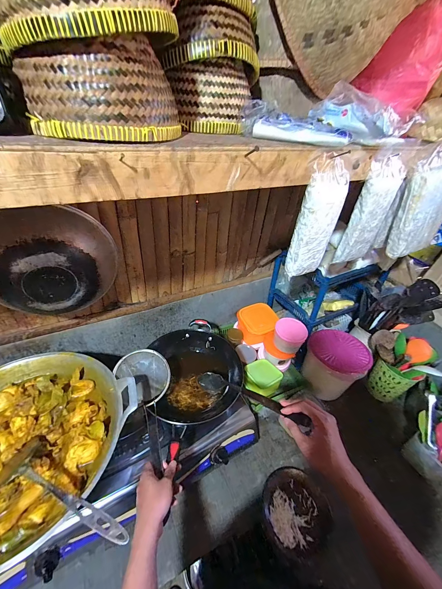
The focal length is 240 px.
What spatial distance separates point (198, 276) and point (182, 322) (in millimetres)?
207

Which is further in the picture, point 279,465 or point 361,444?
point 361,444

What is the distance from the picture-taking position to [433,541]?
26.70 inches

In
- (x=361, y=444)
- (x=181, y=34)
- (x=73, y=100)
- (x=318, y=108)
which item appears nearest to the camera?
(x=73, y=100)

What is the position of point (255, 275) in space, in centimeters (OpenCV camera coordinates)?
(14.0, -7.9, 100.0)

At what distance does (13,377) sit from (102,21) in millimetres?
780

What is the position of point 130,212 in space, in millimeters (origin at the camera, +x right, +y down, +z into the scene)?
(-235, -213, 631)

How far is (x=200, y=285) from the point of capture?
90.2 centimetres

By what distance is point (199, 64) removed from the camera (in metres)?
0.37

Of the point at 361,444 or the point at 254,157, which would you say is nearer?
the point at 254,157

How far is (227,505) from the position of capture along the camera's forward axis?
2.167 ft

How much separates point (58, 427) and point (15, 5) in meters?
0.72

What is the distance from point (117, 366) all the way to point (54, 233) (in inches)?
14.55

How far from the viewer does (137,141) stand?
0.28 m

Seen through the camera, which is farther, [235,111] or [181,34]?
[235,111]

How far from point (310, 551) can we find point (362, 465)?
1.193ft

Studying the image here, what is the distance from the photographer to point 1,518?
1.494ft

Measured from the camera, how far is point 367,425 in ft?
2.86

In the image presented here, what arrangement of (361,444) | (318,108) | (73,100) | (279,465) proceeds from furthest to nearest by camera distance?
1. (361,444)
2. (279,465)
3. (318,108)
4. (73,100)

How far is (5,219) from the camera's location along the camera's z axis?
43.8 cm

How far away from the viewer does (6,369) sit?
651mm

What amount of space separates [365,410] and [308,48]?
3.439 feet

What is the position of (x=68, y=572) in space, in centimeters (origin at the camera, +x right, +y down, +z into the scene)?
(-34.7, 63.5, 55.3)
